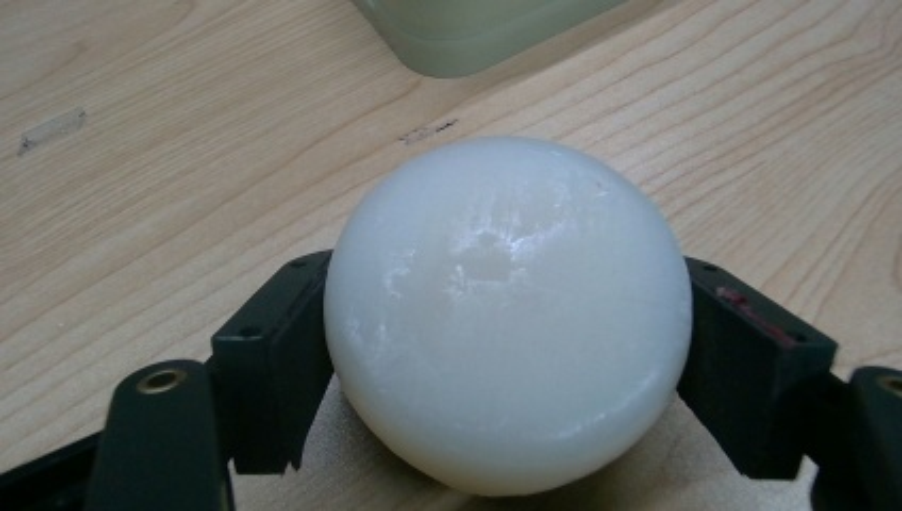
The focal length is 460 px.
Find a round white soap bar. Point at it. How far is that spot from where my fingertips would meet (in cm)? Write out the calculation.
Where the fingertips would meet: pixel (490, 286), depth ≈ 11.4 cm
Round white soap bar: pixel (509, 301), depth ≈ 6.5 cm
Forward = object depth - fingertip depth = 6.5 - 11.4 = -4.9 cm
Right of the fingertips ≈ -0.1 cm
Down from the fingertips ≈ -0.1 cm
Straight-line distance = √(forward² + right² + down²) = √((-4.9)² + (-0.1)² + (-0.1)²) = 4.9 cm
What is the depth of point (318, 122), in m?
0.15
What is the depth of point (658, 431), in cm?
9.9
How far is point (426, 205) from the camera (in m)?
0.07
